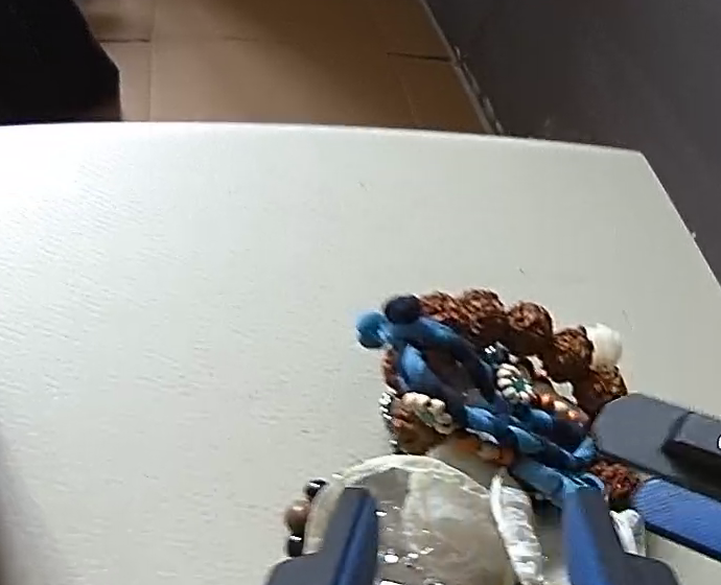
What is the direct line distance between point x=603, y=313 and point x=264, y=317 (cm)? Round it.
Roughly 13 cm.
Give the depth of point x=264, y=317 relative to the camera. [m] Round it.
Approximately 0.20 m.
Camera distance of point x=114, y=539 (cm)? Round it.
Roughly 15 cm.
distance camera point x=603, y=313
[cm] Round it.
I'd estimate 25 cm.
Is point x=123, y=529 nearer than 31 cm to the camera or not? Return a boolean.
true
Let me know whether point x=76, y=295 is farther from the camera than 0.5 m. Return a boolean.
false
